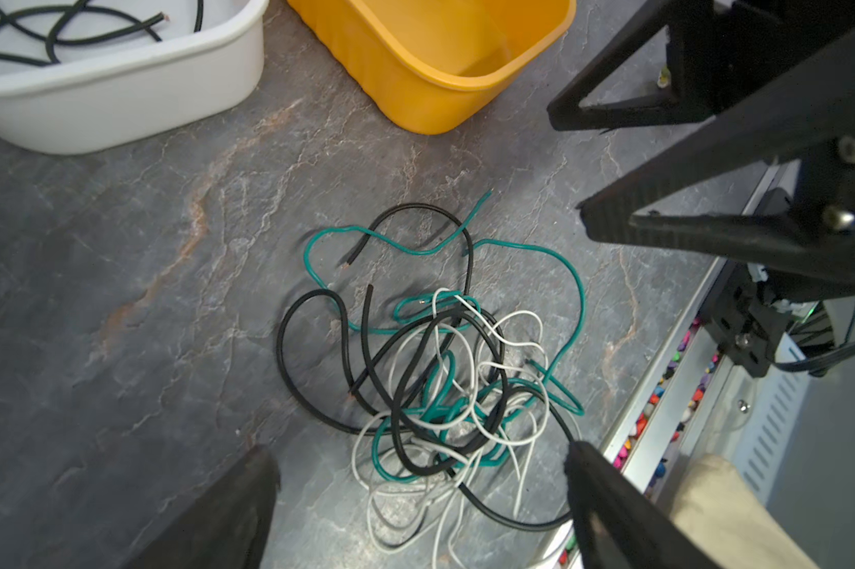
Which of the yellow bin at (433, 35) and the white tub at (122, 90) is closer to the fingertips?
The white tub
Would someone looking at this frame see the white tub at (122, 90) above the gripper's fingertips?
Yes
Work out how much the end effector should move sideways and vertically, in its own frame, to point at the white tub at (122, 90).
Left 13.0 cm, up 8.5 cm
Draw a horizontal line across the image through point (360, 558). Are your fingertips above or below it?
Above
